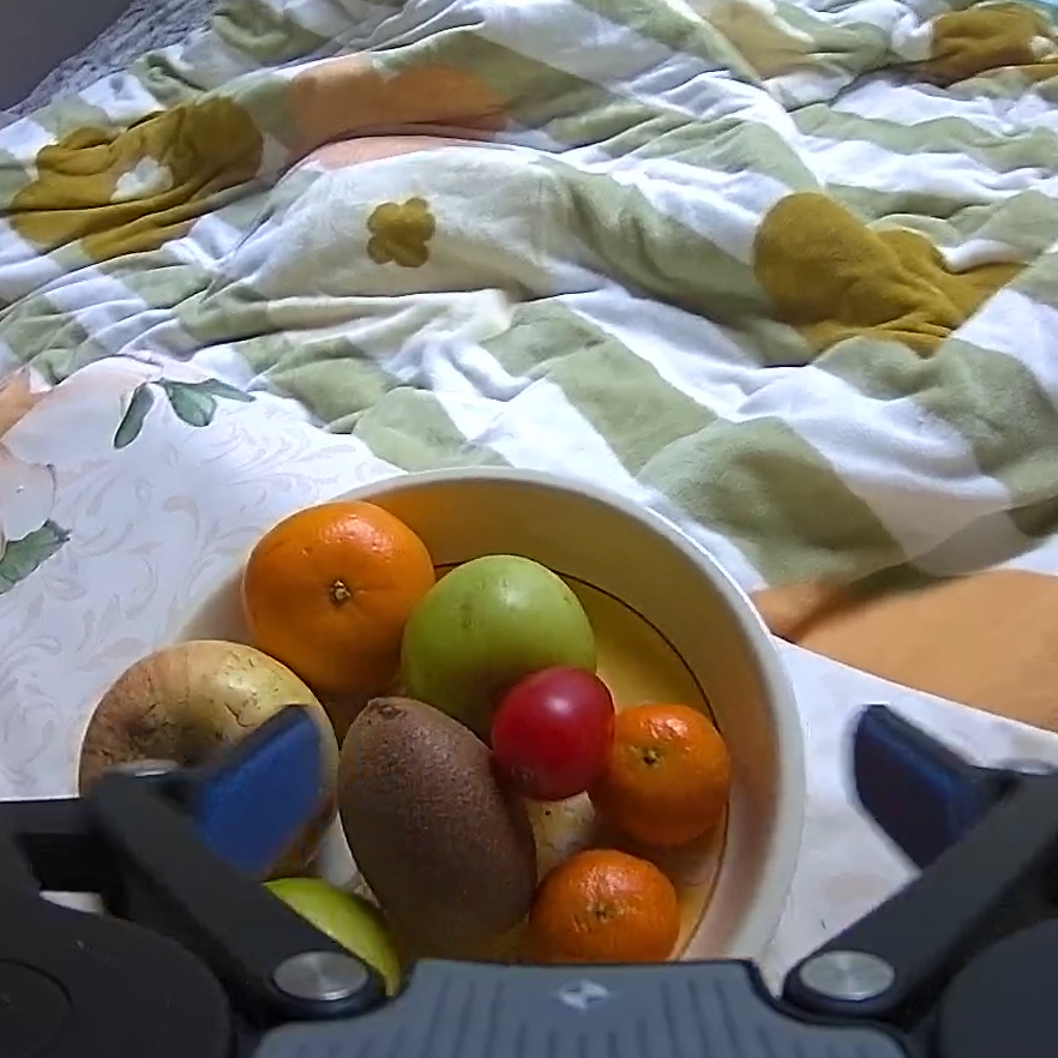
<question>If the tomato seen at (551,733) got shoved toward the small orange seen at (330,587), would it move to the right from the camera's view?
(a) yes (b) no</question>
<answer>(b) no</answer>
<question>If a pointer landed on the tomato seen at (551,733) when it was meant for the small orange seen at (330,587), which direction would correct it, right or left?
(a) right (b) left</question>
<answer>(b) left</answer>
